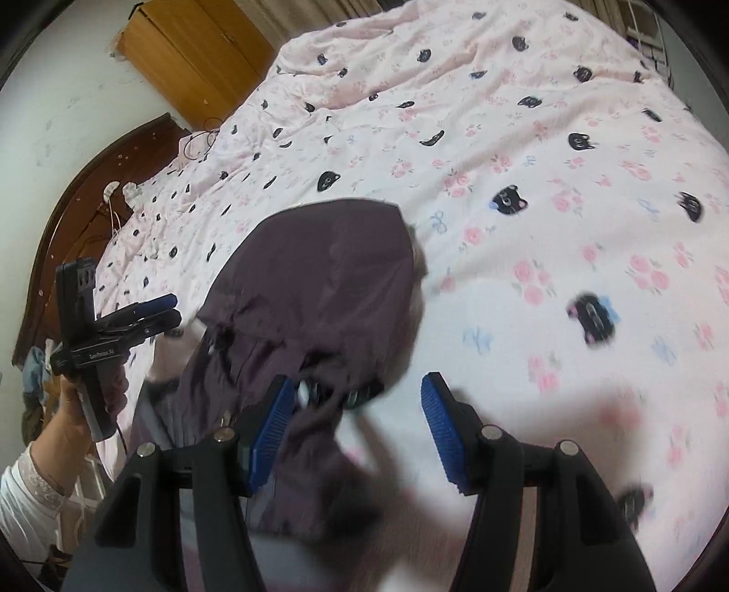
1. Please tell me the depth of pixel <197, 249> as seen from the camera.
0.460 metres
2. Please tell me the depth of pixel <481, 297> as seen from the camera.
0.155 metres
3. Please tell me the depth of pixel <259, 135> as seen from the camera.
0.610 metres
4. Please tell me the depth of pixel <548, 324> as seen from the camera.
0.127 metres
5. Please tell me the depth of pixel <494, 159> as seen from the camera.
0.202 metres
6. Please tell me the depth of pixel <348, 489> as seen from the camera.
0.130 metres
